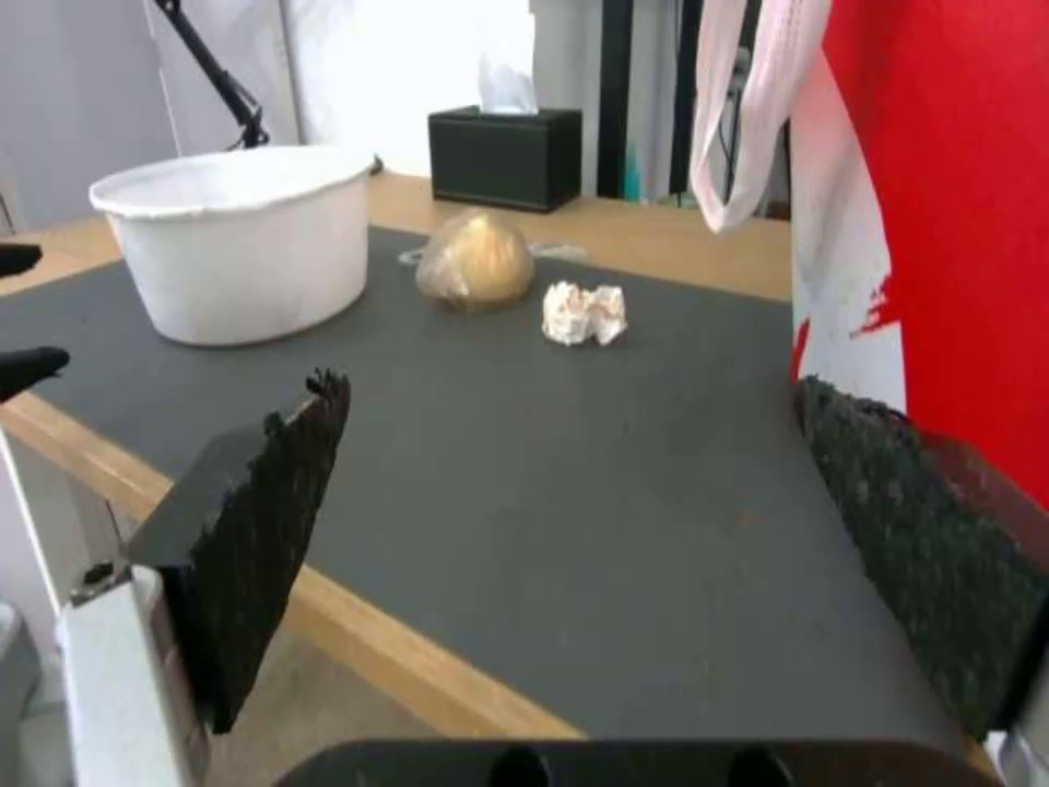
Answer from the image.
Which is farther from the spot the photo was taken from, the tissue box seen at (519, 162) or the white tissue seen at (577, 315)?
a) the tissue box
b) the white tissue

a

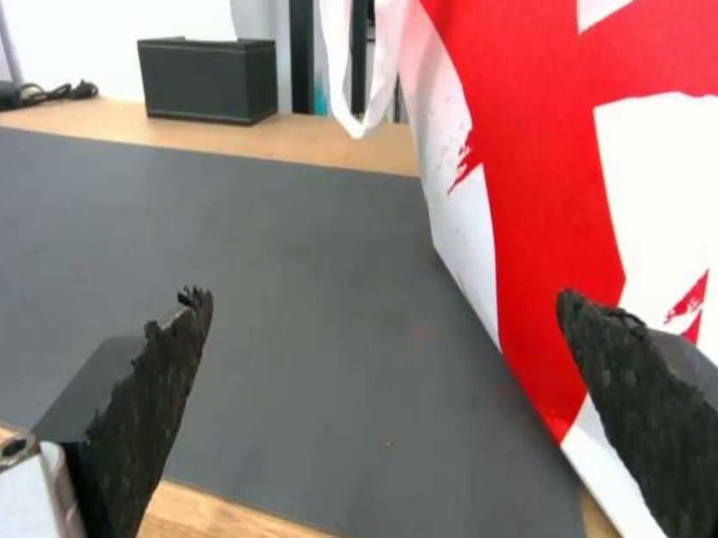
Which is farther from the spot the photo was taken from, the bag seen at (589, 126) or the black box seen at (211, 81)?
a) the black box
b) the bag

a

